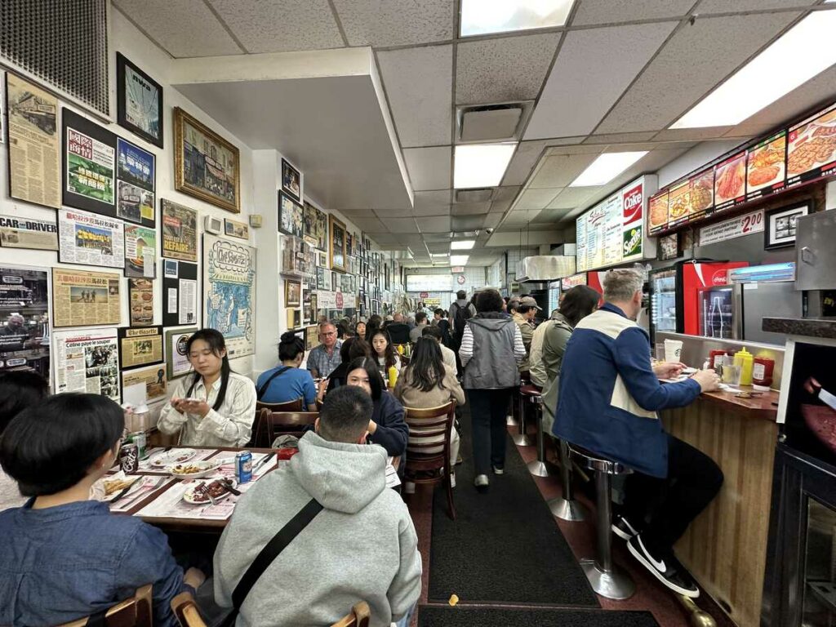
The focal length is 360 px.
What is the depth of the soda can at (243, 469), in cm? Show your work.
Endpoints: (244, 451), (244, 483)
Physical span ~ 14.6 cm
Span in pixels = 483 - 451 = 32 px
Distance = focal length * physical span / span in pixels = 360 * 14.6 / 32 = 164.2 cm
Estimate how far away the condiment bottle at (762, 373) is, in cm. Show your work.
Endpoints: (764, 356), (761, 387)
Physical span ~ 16.4 cm
Span in pixels = sqrt((764 - 761)**2 + (387 - 356)**2) = 31 px
Distance = focal length * physical span / span in pixels = 360 * 16.4 / 31 = 190.5 cm
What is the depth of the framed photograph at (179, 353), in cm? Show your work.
Endpoints: (178, 327), (179, 376)
Physical span ~ 32.8 cm
Span in pixels = sqrt((179 - 178)**2 + (376 - 327)**2) = 49 px
Distance = focal length * physical span / span in pixels = 360 * 32.8 / 49 = 241.0 cm
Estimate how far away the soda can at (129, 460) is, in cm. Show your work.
Endpoints: (128, 443), (128, 473)
Physical span ~ 14.4 cm
Span in pixels = 473 - 443 = 30 px
Distance = focal length * physical span / span in pixels = 360 * 14.4 / 30 = 172.8 cm
